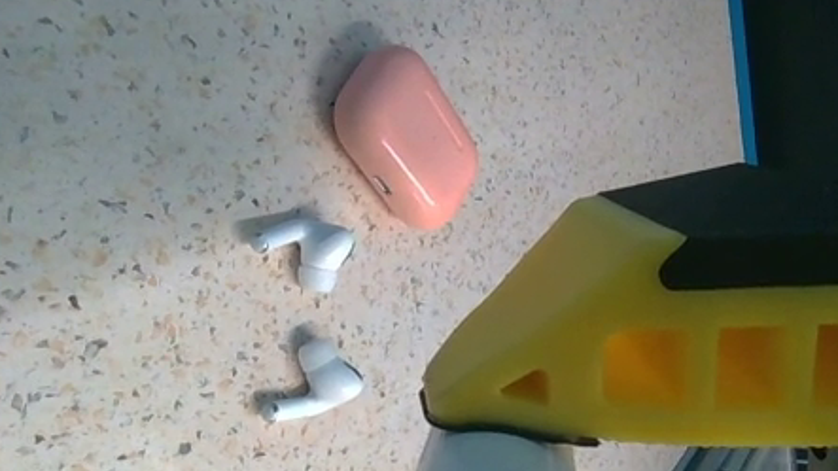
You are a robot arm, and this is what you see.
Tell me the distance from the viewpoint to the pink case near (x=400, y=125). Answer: Approximately 0.238 metres.
